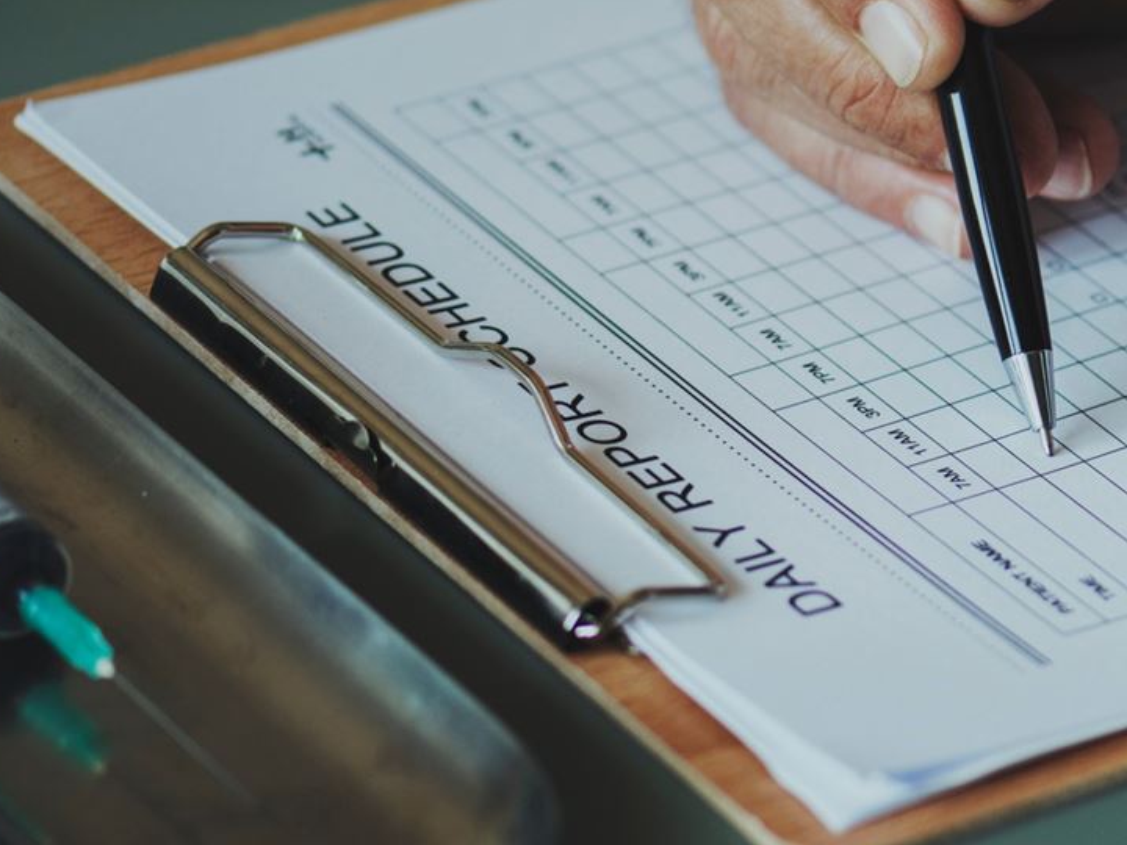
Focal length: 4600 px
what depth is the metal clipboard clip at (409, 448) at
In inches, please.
25.6 inches

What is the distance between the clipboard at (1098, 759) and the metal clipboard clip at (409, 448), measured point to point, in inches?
4.3 inches

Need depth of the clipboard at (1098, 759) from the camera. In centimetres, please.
62.4 centimetres

